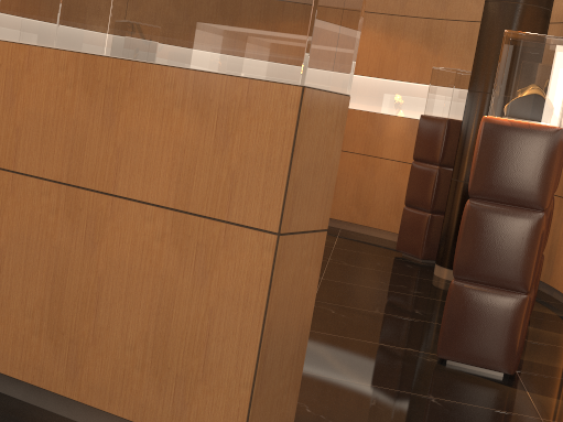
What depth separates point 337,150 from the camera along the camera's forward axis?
12.1 feet

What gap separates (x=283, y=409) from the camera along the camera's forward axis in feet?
12.2

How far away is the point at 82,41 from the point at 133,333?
114 centimetres

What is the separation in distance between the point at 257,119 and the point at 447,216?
615 centimetres

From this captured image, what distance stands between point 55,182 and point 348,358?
7.93 feet

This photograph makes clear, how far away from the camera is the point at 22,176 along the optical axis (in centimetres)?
390

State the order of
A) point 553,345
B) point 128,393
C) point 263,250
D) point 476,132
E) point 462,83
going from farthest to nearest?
point 462,83 → point 476,132 → point 553,345 → point 128,393 → point 263,250

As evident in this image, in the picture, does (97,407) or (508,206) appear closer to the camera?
(97,407)

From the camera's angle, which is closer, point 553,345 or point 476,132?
point 553,345

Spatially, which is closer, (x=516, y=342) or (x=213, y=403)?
(x=213, y=403)

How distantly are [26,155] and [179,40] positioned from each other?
32.8 inches

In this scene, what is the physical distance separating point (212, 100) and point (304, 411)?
5.60 ft

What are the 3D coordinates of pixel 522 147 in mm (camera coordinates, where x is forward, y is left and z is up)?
(5663, -1380, 365)

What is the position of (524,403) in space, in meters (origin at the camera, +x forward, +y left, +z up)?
(5.32, -1.31, -1.04)

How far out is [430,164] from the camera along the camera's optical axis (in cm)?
1012

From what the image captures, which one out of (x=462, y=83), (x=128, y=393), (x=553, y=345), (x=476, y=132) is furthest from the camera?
(x=462, y=83)

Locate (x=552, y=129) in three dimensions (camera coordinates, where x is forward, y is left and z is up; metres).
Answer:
(5.62, -1.54, 0.46)

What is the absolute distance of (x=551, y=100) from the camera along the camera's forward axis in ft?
18.5

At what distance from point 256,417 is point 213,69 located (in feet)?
4.12

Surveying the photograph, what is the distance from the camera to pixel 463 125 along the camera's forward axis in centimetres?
928

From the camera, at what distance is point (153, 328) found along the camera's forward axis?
3631 millimetres

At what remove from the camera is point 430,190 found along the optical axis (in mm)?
10048

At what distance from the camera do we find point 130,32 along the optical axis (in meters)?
3.66
